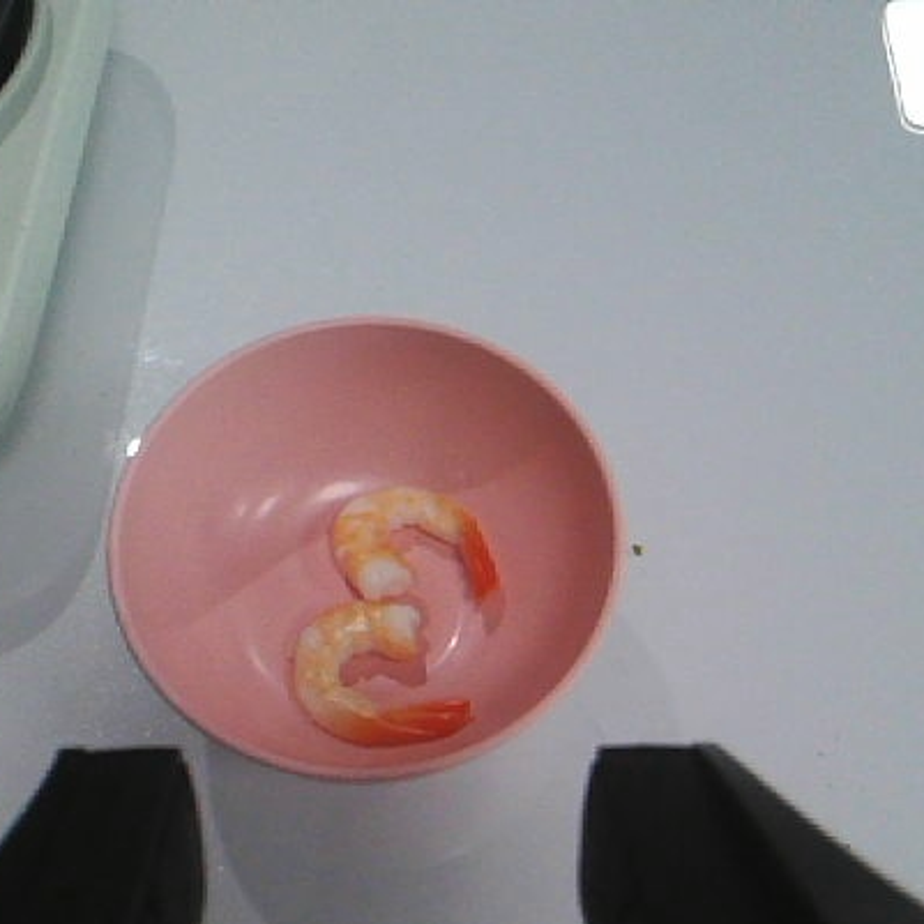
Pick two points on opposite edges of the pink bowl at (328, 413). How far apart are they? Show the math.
Physical span ~ 13.2 cm
Opposite edges: (192, 720), (536, 376)
Span in the image = sqrt((536 - 192)**2 + (720 - 376)**2) = 486 px
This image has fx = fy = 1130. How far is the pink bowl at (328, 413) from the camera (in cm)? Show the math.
Depth = focal length * physical span / span in the image = 1130 * 13.2 / 486 = 30.7 cm
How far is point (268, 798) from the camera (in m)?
0.325
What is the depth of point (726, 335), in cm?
39.2
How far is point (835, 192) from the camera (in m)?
0.419
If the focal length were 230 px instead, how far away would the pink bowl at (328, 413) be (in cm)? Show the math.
Depth = focal length * physical span / span in the image = 230 * 13.2 / 486 = 6.2 cm
